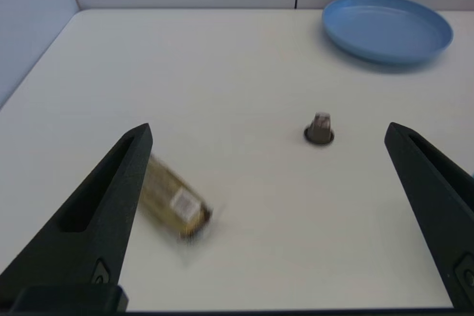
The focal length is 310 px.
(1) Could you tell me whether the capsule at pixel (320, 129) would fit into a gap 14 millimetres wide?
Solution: No.
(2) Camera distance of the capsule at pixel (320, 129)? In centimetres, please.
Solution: 34
